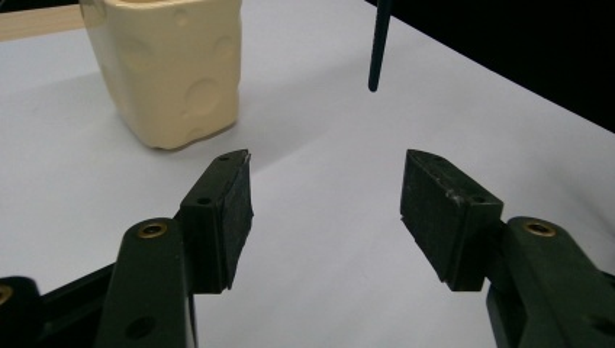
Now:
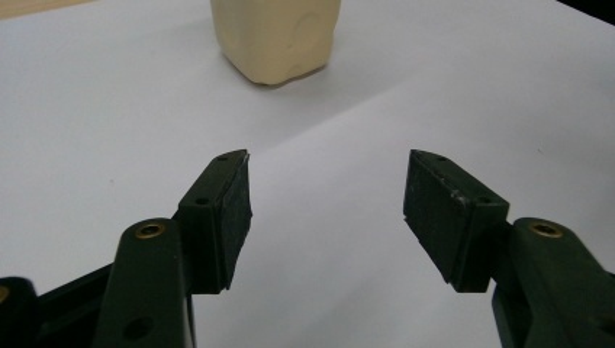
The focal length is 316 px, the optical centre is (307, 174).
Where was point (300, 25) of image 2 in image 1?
[194, 91]
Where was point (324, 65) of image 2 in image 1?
[233, 123]
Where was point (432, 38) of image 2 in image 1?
[348, 90]
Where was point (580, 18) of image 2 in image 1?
[481, 69]
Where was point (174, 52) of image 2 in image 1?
[62, 111]
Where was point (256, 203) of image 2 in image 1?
hidden
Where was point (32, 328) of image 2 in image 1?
on the gripper
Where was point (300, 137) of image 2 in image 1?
hidden
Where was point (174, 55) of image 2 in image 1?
[62, 115]
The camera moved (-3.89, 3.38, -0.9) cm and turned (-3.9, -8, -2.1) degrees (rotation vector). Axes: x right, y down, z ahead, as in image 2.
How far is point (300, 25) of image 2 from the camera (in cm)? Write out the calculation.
Match in image 1: (194, 91)
Lens distortion: small
Corrected for the turn = (194, 91) rotated by (3.9, 8, 2.1) degrees = (243, 68)
Parallax in x = 243 - 300 = -57 px
Pixels from centre = 243 - 307 = -64 px
Depth = (focal length × move right - pixels from centre × move ahead) / parallax = (316 × (-3.89) - (-64) × (-0.9)) / (-57) = (-1229.24 - 57.6) / (-57) = -1286.84 / (-57) = 22.6 cm
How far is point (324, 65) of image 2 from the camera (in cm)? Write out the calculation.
Match in image 1: (233, 123)
Lens distortion: small
Corrected for the turn = (233, 123) rotated by (3.9, 8, 2.1) degrees = (280, 100)
Parallax in x = 280 - 324 = -44 px
Pixels from centre = 280 - 307 = -27 px
Depth = (focal length × move right - pixels from centre × move ahead) / parallax = (316 × (-3.89) - (-27) × (-0.9)) / (-44) = (-1229.24 - 24.3) / (-44) = -1253.54 / (-44) = 28.5 cm
